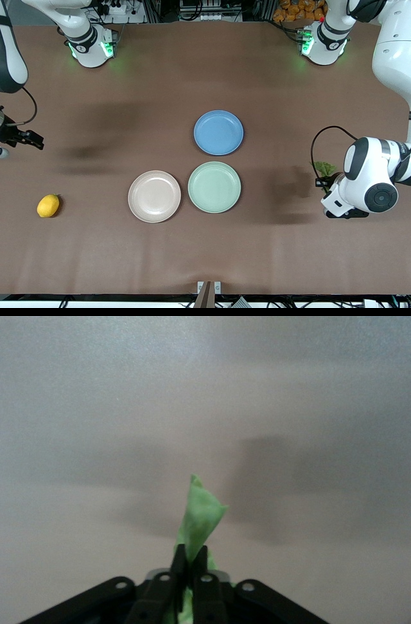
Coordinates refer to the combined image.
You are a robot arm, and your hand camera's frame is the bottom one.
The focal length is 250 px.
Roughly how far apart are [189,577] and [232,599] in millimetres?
35

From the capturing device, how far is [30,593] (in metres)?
0.369

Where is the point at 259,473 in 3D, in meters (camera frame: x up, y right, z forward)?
(-0.001, 0.049, 0.237)

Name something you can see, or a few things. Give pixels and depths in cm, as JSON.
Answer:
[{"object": "wrinkly green lettuce leaf", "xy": [200, 515], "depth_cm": 13.5}]

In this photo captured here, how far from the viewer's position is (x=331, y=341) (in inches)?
7.08

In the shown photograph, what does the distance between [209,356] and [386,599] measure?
0.347 meters

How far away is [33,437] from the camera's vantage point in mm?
242

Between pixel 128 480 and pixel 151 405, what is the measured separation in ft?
0.277

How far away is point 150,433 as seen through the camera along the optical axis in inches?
8.97

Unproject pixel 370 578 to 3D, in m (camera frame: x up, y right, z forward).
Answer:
(-0.124, 0.191, 0.289)

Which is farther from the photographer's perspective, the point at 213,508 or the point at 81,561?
the point at 81,561

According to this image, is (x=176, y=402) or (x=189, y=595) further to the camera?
(x=176, y=402)

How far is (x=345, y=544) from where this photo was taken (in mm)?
269

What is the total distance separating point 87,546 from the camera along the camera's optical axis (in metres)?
0.308

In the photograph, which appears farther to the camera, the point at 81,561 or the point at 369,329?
the point at 81,561

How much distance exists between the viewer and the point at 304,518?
0.257 meters

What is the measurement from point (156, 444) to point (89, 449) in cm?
6.9

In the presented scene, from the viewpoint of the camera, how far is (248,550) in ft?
0.939
